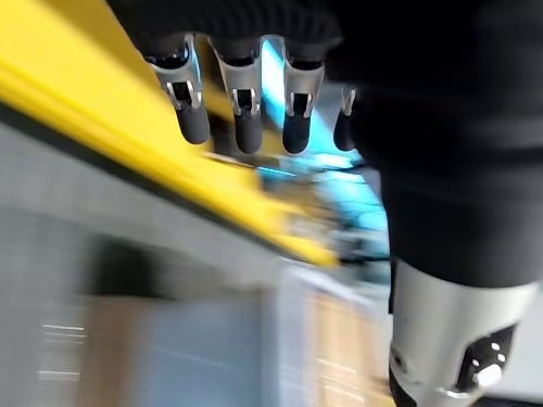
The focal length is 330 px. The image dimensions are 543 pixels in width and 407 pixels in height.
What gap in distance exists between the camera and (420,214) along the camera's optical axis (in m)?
0.07

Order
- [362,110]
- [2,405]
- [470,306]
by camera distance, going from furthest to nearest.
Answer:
[2,405] → [470,306] → [362,110]

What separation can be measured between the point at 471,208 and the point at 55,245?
0.62 metres

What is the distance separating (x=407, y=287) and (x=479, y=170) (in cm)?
6.0

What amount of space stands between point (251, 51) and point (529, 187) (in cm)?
9.1

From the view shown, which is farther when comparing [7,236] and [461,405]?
[7,236]

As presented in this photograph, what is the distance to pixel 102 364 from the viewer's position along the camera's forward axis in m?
0.54

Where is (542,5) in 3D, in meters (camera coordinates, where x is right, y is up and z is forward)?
(0.035, 0.026, 0.043)

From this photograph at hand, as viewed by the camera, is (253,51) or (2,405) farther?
(2,405)

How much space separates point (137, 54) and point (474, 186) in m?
0.56

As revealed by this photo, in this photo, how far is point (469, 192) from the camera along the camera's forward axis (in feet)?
0.20

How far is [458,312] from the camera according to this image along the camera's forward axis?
0.10 meters

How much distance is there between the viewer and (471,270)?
0.09 m

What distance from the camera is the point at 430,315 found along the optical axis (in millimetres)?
107

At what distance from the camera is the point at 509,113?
53 mm

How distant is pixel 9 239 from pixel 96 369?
246mm

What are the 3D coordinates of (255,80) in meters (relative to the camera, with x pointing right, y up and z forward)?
(-0.006, 0.051, 0.143)

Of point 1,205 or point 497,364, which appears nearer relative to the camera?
point 497,364

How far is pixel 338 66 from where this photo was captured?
6.8cm

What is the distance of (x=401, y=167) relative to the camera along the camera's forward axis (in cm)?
6.9

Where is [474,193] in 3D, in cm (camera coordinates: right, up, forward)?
(3.9, 0.2, 6.2)

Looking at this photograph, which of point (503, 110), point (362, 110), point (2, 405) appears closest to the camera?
point (503, 110)

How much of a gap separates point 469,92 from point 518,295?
68mm
